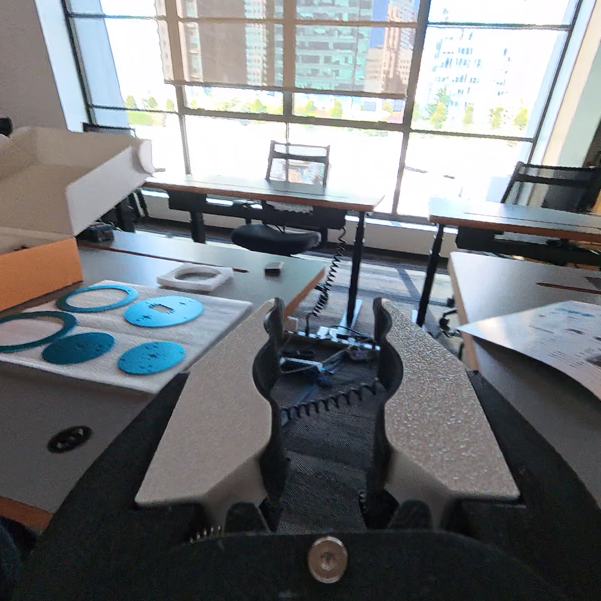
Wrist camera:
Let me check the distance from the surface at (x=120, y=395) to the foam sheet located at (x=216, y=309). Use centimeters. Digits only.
24.2

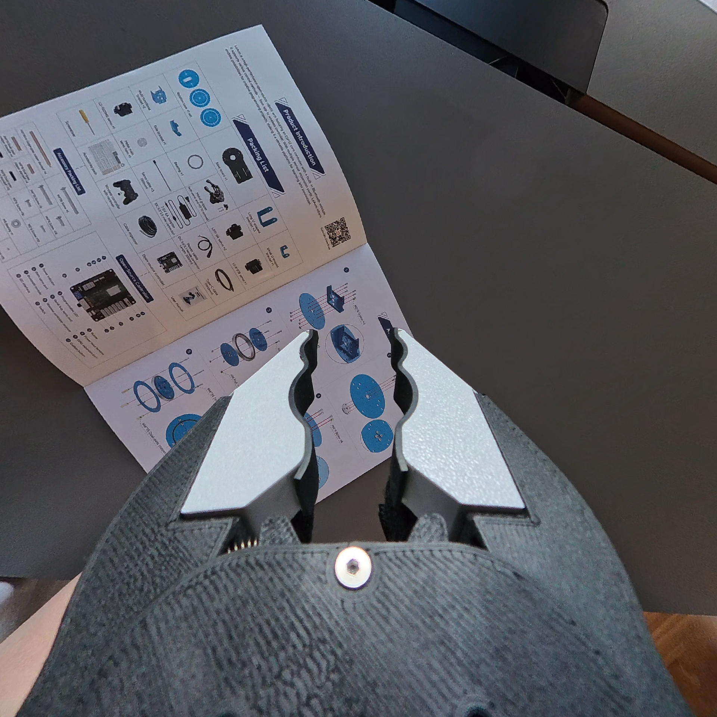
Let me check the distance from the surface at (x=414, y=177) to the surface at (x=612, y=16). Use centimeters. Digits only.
29.7

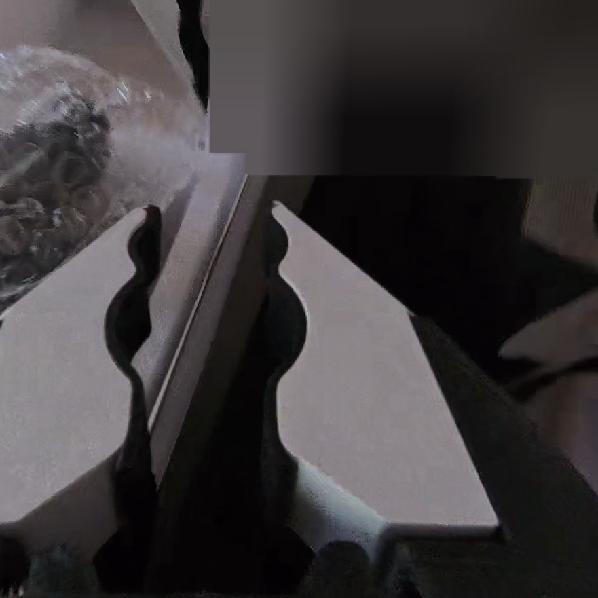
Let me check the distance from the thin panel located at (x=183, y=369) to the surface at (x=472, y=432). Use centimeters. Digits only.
9.6

